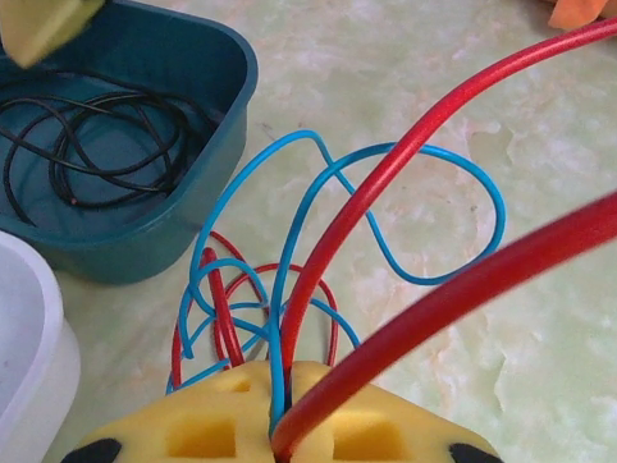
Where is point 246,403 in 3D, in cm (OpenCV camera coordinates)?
(-0.9, 2.5, 7.5)

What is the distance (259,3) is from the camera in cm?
41.0

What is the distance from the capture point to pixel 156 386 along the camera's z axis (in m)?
0.24

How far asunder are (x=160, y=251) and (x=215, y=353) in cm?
5.7

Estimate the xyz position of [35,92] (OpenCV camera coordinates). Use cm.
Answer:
(-19.4, -9.8, 33.8)

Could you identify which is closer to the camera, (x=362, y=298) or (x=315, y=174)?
(x=362, y=298)

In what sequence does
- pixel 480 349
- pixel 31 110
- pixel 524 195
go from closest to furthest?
pixel 480 349 < pixel 524 195 < pixel 31 110

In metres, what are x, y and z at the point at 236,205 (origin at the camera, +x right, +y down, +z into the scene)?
(-0.043, -0.016, 0.297)

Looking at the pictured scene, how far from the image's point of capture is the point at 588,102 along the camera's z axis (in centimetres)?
35.5

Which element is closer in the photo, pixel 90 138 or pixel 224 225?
pixel 224 225

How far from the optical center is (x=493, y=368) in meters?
0.25

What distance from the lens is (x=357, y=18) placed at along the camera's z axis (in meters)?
0.40

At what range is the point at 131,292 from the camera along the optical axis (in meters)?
0.26

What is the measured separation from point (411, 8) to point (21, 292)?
0.36 m

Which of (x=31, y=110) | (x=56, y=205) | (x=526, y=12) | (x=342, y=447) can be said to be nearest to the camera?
(x=342, y=447)

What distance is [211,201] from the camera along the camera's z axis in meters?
0.28

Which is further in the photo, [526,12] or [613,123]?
[526,12]

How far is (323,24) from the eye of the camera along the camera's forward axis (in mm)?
396

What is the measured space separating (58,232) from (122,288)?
54mm

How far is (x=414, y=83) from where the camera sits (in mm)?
361

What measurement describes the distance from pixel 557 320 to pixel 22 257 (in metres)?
0.25

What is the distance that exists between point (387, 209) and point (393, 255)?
0.03 meters

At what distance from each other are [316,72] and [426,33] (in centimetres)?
10.0
